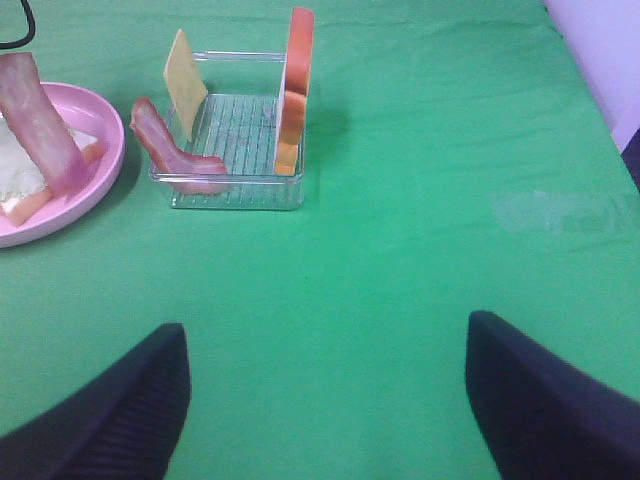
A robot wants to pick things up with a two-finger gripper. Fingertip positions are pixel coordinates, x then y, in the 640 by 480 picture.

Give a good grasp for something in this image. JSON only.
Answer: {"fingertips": [[224, 207], [229, 162]]}

